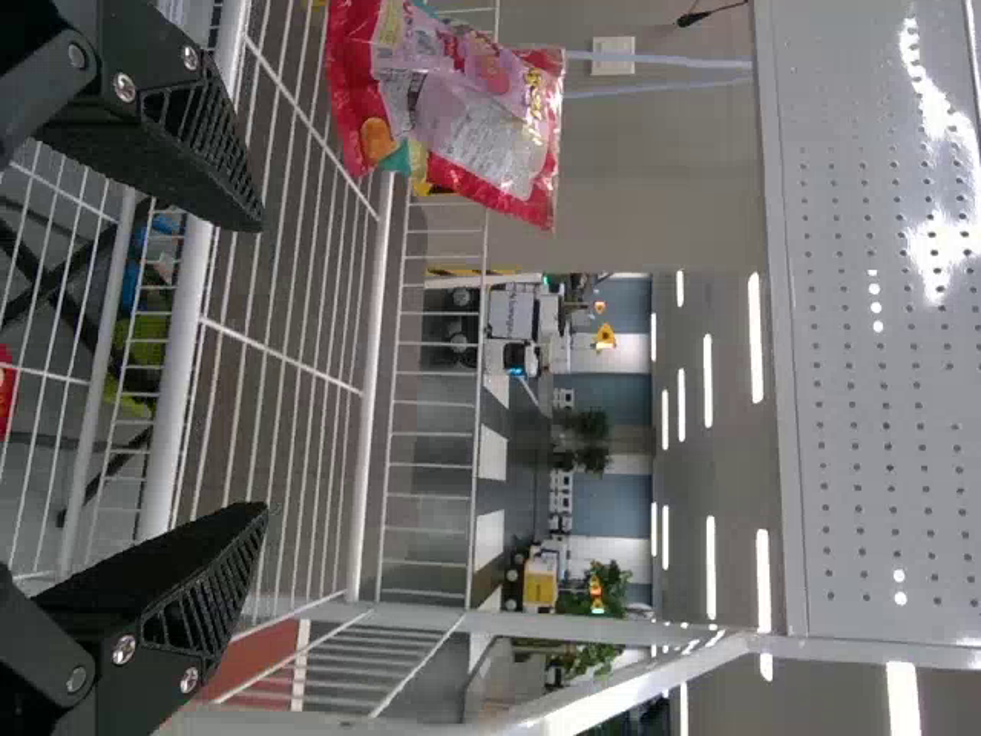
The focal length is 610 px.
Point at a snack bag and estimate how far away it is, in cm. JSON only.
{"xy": [420, 80], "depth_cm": 44.8}
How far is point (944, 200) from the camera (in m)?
0.50
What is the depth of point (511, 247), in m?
2.17
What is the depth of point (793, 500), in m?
0.47
